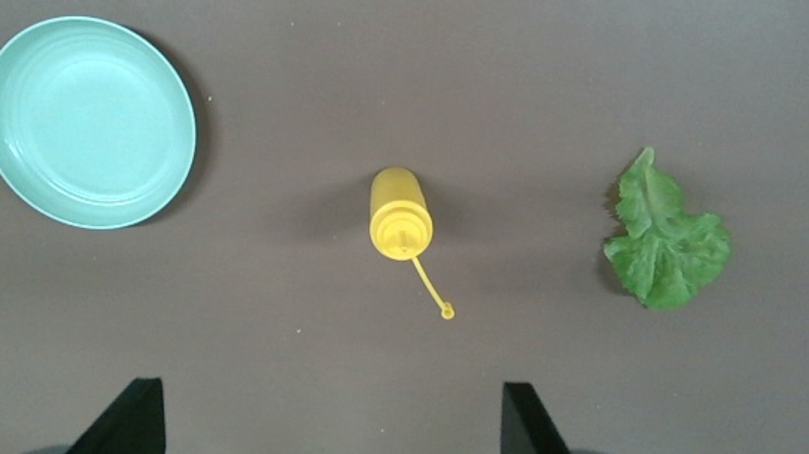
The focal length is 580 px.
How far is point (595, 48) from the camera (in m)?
0.540
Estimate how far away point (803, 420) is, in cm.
64.0
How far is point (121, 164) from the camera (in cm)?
55.9
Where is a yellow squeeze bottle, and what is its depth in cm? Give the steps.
Position in the image: (400, 221)
Edges: (382, 253), (430, 241)
Size in pixels = √((430 − 382)² + (253 − 241)²) = 49 px
Real size ≈ 3.7 cm
Distance from the camera = focal length × real size / size in pixels = 580 × 3.7 / 49 = 43.8 cm
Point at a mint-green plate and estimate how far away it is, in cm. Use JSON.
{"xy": [90, 127], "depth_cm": 55.1}
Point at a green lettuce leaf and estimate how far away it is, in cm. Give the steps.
Position in the image: (672, 250)
Edges: (617, 274), (683, 210)
Size in pixels = √((683 − 617)² + (274 − 210)²) = 92 px
Real size ≈ 9.0 cm
Distance from the camera = focal length × real size / size in pixels = 580 × 9.0 / 92 = 56.7 cm
